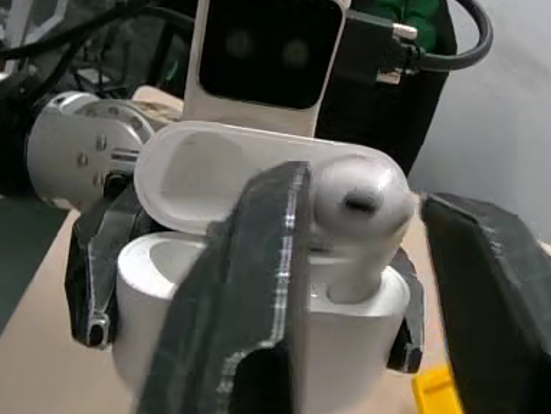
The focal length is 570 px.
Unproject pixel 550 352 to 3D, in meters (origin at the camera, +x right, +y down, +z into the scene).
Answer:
(0.029, 0.016, 0.060)

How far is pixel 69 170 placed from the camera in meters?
0.27

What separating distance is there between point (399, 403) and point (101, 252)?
326 millimetres

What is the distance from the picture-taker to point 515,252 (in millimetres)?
71

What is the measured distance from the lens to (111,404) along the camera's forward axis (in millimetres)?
319

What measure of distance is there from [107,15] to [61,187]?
0.08 meters

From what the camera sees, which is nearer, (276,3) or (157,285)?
(157,285)

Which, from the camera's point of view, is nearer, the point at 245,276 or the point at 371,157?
the point at 245,276

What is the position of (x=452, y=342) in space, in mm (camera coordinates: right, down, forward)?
(25, 19, 82)

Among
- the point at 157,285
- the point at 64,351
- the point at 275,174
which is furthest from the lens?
the point at 64,351

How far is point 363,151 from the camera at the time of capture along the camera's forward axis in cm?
11.3

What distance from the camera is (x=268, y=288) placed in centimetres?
6.4

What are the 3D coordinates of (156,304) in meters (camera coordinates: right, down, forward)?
(-0.022, 0.018, 0.113)

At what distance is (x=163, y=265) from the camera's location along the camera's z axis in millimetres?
124

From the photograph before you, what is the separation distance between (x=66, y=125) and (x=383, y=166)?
0.662 feet

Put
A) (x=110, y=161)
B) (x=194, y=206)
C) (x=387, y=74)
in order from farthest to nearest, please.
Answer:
1. (x=110, y=161)
2. (x=387, y=74)
3. (x=194, y=206)

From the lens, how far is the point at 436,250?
0.09 meters

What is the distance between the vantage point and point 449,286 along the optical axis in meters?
0.08

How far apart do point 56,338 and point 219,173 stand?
0.24 meters

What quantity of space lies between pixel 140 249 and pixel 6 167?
0.638ft

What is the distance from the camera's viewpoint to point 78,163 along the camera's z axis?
269 mm

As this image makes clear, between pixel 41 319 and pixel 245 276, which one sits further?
pixel 41 319

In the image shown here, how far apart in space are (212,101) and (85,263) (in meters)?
0.08
